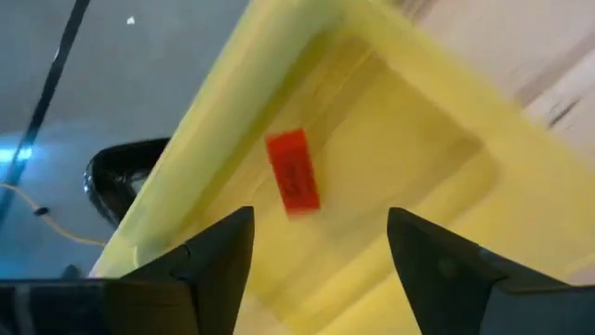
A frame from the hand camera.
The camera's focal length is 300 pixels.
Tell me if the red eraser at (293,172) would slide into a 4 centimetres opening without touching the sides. yes
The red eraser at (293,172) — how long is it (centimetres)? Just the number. 4.6
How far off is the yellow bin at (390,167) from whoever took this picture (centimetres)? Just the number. 15.5
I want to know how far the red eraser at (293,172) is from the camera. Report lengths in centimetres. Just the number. 16.4
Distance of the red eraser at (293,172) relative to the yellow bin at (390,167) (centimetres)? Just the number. 5.1
